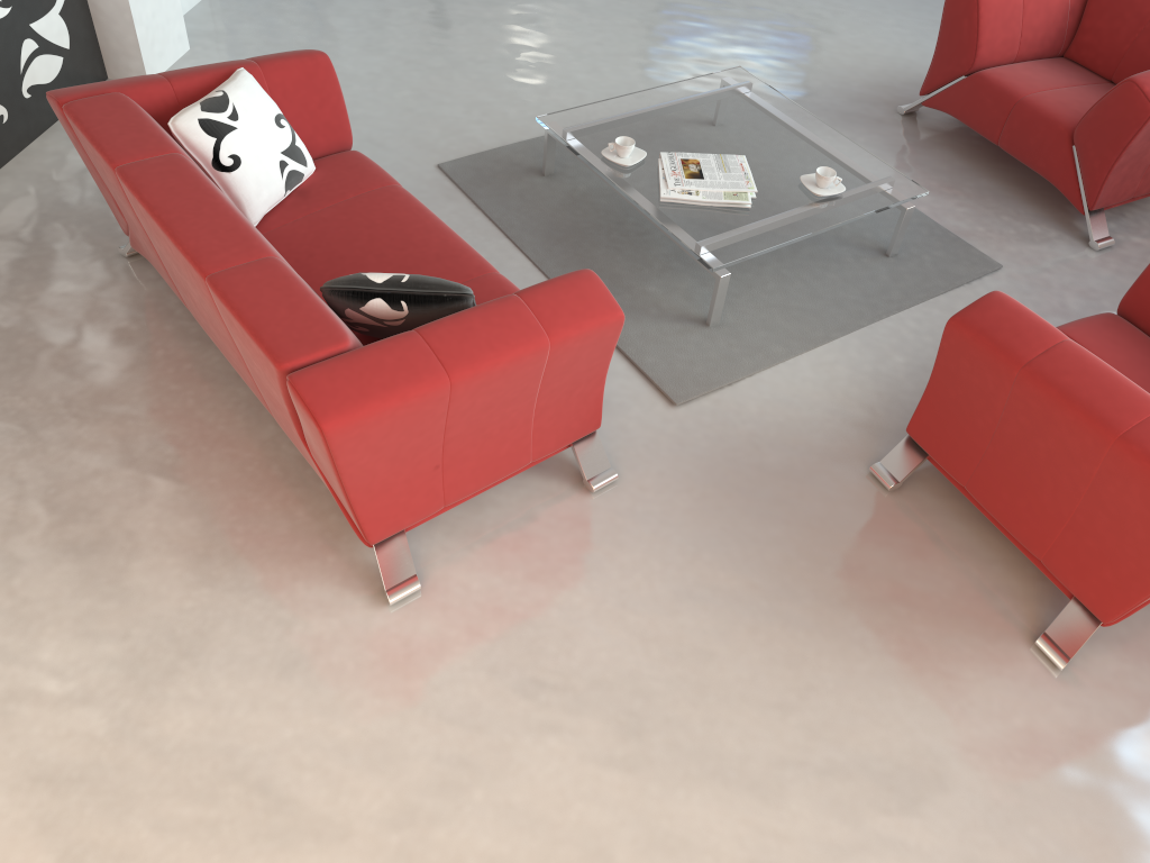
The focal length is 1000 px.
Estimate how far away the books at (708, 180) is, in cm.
380.6
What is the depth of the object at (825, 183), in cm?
382.8
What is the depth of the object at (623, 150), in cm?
387.0
